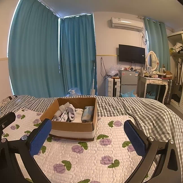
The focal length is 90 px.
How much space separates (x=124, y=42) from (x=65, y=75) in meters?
1.755

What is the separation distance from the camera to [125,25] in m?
1.560

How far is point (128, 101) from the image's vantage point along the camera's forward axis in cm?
61.2

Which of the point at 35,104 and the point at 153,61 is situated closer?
the point at 35,104

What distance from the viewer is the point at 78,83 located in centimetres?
230.1

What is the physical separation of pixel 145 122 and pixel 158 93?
2.260 m

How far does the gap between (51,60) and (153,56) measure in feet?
8.159

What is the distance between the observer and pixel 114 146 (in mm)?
287

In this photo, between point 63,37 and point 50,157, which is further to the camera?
point 63,37

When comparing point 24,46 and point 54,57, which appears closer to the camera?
point 24,46

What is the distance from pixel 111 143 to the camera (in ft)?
0.986

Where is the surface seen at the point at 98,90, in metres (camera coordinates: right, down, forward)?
(0.192, -0.020, 2.257)

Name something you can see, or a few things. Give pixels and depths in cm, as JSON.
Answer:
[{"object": "open cardboard box", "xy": [74, 127], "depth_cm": 28.4}, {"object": "suitcase", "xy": [113, 87], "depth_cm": 177.1}, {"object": "light-blue packet", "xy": [88, 114], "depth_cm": 39.3}, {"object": "dressing table", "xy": [154, 83], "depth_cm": 159.3}, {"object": "small fridge", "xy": [129, 83], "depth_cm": 173.2}, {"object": "grey checked cover", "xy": [144, 112], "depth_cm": 42.9}]

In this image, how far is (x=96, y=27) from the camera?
179.8 centimetres

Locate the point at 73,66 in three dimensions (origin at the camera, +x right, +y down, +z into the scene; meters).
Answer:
(-0.475, -0.652, 2.174)

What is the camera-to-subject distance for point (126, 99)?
637 mm

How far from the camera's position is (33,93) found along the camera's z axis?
117.9cm

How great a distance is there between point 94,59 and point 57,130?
2.048 meters
